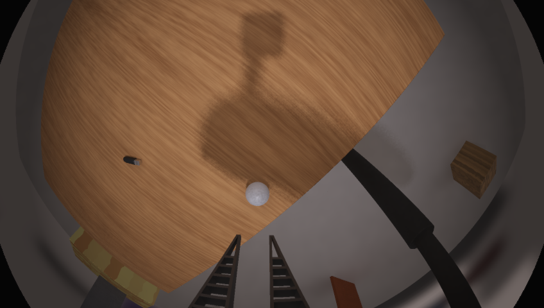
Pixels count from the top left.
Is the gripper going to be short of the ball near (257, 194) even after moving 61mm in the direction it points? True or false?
True
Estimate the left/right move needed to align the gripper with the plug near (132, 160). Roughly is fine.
22cm to the left
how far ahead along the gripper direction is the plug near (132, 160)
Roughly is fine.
Around 12cm
